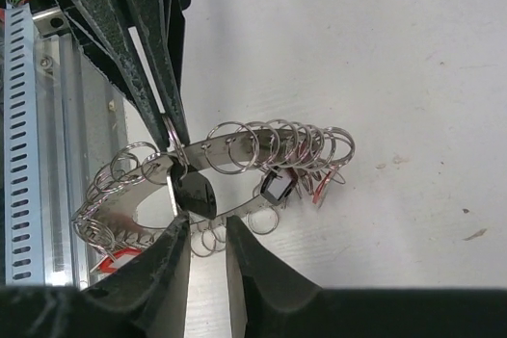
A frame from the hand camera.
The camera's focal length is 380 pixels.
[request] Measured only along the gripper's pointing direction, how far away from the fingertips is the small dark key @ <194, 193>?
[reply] 0.022 m
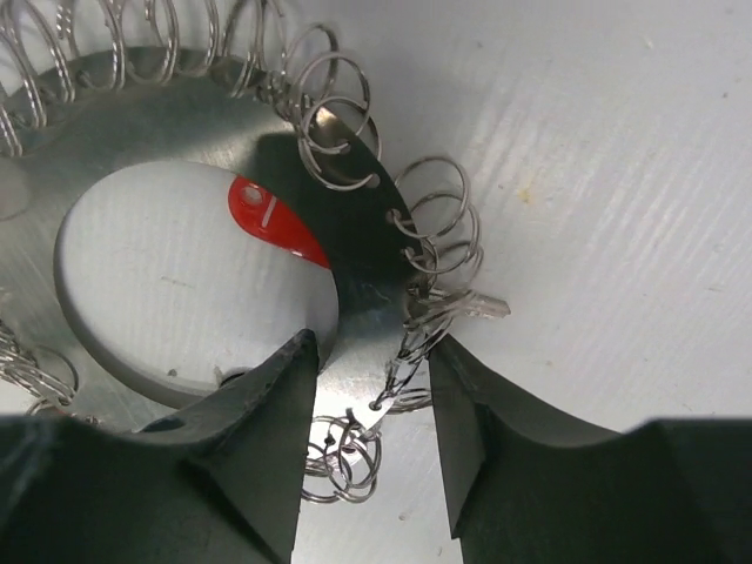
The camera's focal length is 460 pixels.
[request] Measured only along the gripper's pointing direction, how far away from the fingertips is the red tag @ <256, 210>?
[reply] 0.017 m
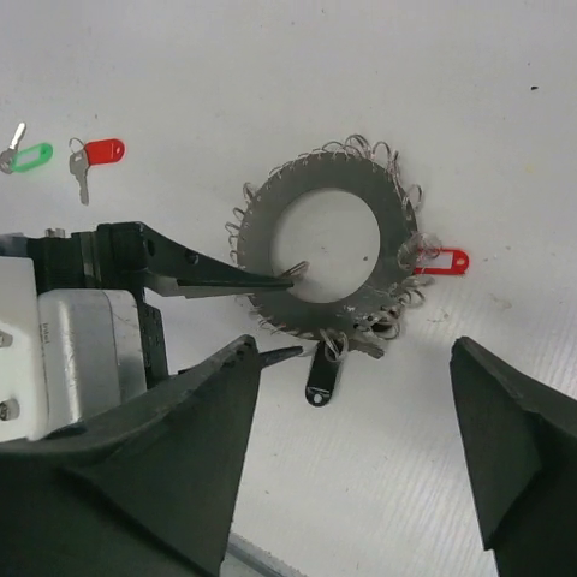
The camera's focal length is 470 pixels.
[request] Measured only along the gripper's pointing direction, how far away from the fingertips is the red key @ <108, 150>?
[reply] 0.291 m
